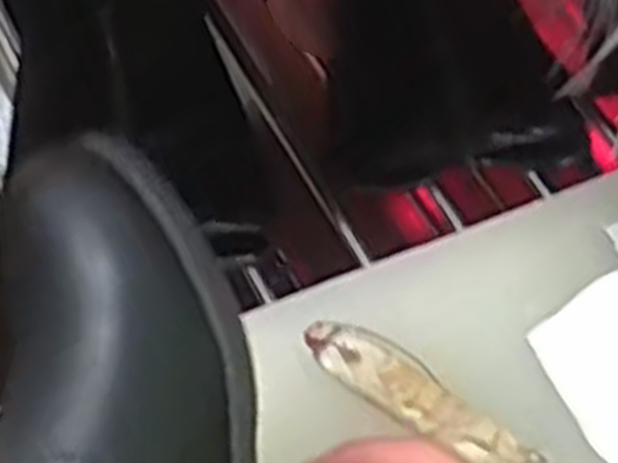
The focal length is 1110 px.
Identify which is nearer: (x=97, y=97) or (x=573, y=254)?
(x=573, y=254)

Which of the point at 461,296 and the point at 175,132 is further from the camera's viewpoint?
the point at 175,132

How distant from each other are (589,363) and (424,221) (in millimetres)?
183

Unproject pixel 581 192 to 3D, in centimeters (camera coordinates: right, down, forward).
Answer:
(15.3, -2.2, 62.3)

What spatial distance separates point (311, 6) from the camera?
2.434 feet

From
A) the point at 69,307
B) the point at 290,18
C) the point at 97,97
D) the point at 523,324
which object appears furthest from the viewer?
the point at 290,18

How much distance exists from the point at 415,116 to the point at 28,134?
241 mm

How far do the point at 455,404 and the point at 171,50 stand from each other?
0.297 meters

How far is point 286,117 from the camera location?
726 millimetres

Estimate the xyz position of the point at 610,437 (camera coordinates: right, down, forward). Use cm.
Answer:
(14.3, 9.8, 51.8)

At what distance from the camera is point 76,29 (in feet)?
2.257

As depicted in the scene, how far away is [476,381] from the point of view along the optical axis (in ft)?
1.833

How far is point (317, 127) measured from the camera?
0.721 m

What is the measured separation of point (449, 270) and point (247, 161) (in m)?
0.153

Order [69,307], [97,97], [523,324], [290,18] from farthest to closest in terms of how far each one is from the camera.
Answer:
[290,18] > [97,97] > [523,324] > [69,307]

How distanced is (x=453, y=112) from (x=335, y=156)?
0.264ft

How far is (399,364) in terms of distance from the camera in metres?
0.532

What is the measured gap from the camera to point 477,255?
1.970 feet

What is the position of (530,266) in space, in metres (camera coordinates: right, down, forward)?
(0.117, 0.019, 0.584)

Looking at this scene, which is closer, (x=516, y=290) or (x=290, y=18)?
(x=516, y=290)

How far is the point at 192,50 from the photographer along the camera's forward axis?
2.286 feet

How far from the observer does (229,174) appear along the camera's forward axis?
676mm

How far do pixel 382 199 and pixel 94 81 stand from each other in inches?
7.62
